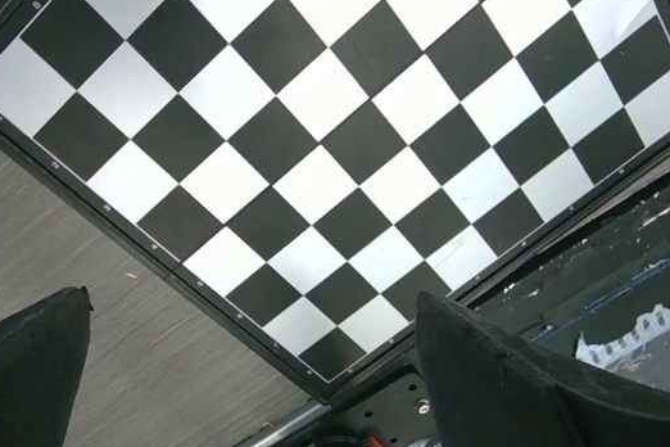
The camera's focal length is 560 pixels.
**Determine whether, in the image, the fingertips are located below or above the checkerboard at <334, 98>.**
Below

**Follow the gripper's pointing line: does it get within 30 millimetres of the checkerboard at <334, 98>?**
Nope

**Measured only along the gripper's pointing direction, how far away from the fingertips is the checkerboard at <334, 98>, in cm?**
16.0

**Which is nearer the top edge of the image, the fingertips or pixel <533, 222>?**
Pixel <533, 222>

